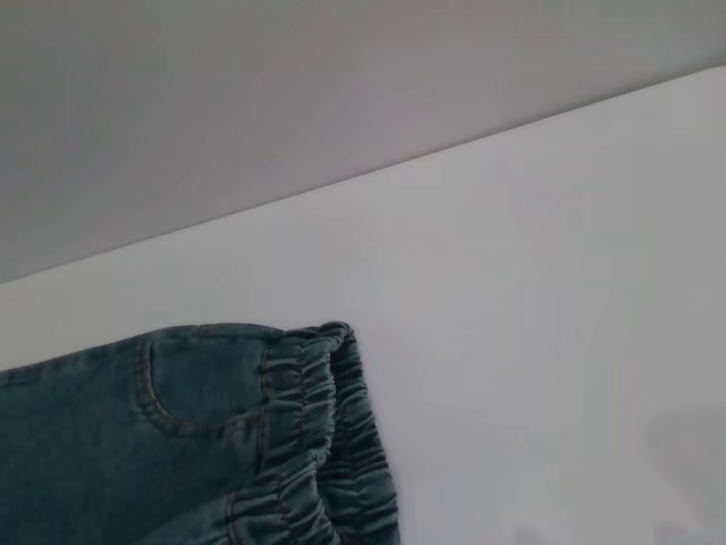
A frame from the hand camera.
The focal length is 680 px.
depth at the spot at pixel x=228, y=95 - 41.4 centimeters
the spot at pixel x=545, y=162 distance from viewpoint - 45.6 centimeters
Euclidean distance the spot at pixel x=228, y=95 to the spot at pixel x=193, y=427 - 19.5 centimeters
camera range to the spot at pixel x=118, y=152 - 43.4 centimeters
straight-line distance the spot at pixel x=145, y=130 to the spot at pixel x=545, y=162 - 25.5 centimeters
real distance the spot at pixel x=545, y=57 to the spot at pixel x=238, y=270 - 24.3 centimeters
the spot at pixel x=545, y=57 distance from viewpoint - 43.7 centimeters
